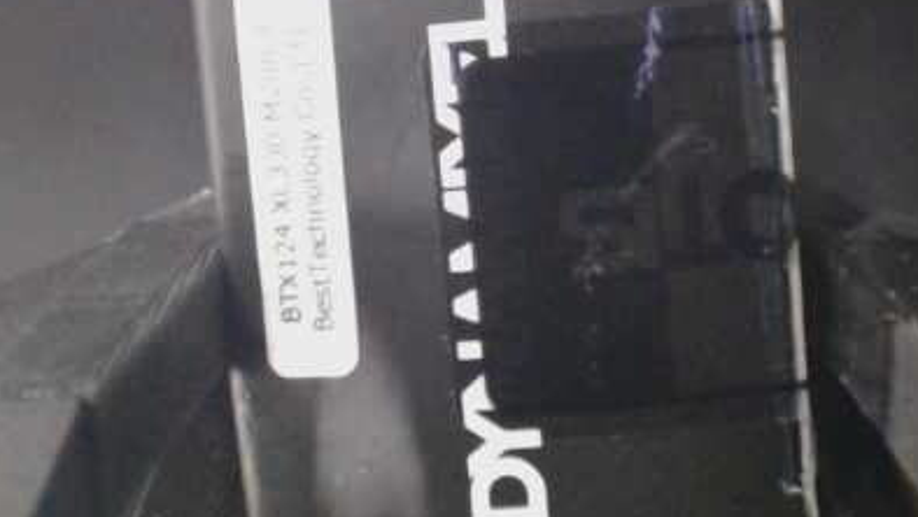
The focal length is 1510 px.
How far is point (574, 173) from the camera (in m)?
0.125
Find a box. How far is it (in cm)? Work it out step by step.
Position in the image: (499, 138)
Endpoints: (229, 274), (790, 218)
Size in pixels = √((790 − 229)² + (274 − 218)²) = 564 px
Physical size ≈ 4.7 cm
Distance = focal length × physical size / size in pixels = 1510 × 4.7 / 564 = 12.6 cm
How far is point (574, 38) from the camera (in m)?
0.123
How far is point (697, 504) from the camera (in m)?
0.128
